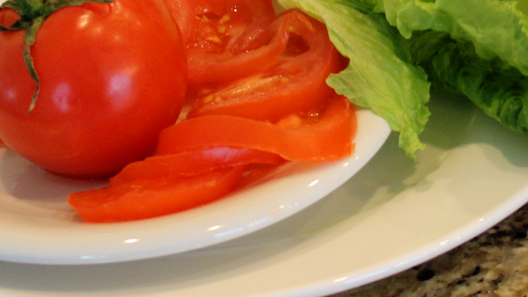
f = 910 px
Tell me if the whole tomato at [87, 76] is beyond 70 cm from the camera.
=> no
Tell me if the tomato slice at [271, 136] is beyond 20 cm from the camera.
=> yes
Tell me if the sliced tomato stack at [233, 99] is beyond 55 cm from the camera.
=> no
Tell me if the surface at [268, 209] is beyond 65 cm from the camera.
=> no
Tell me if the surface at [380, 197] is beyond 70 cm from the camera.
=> no
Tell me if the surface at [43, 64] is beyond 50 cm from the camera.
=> no
